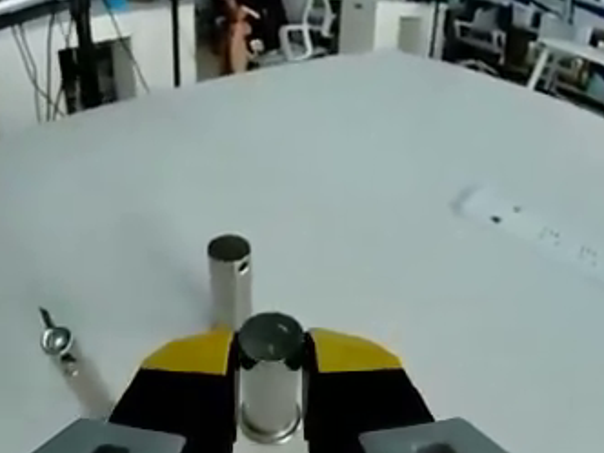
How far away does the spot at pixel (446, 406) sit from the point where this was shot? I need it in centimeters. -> 17.5 centimeters
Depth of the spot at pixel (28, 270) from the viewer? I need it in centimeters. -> 21.7 centimeters
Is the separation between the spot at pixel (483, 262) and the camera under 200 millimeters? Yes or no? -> No
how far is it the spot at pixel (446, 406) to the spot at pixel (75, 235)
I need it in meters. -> 0.268 meters
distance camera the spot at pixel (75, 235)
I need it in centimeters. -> 25.3 centimeters
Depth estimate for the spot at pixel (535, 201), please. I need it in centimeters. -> 34.0 centimeters
